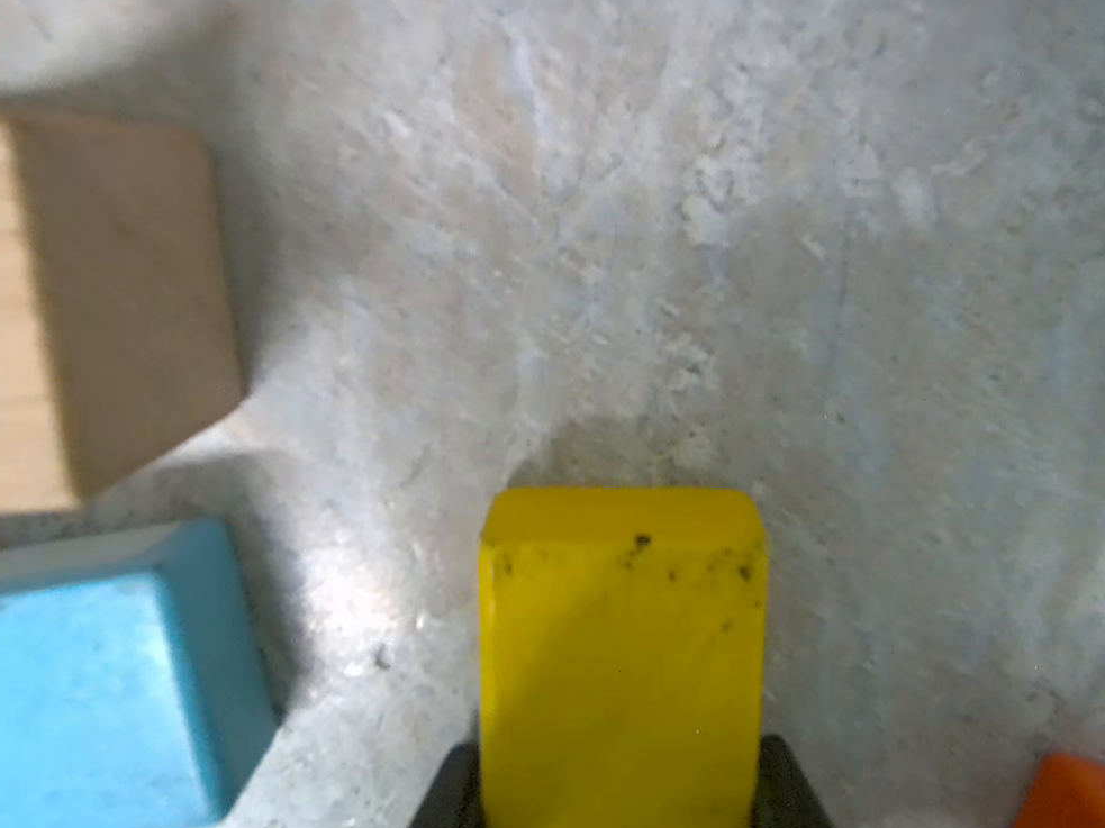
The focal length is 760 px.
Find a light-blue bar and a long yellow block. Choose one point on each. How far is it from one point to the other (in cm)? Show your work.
Light-blue bar: pixel (18, 701), depth: about 7.8 cm
Long yellow block: pixel (618, 574), depth: about 7.5 cm
Offset in the image plane: about 6.4 cm
Depth offset = 7.8 - 7.5 = 0.3 cm
Straight-line distance = sqrt(offset in the image plane^2 + depth offset^2) = sqrt(6.4^2 + 0.3^2) = 6.4 cm
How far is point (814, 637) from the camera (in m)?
0.094
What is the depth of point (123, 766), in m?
0.080
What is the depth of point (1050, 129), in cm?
8.4
